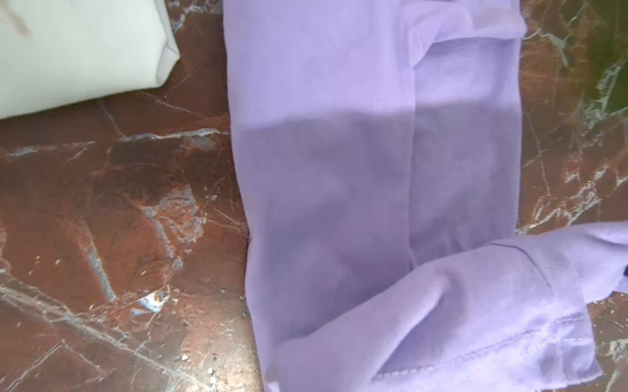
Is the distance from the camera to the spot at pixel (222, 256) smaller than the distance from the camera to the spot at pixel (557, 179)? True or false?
true
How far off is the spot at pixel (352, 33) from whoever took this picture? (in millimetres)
160 millimeters
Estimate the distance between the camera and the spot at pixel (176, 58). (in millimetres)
152 millimeters
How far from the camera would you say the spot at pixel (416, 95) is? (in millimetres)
184 millimeters
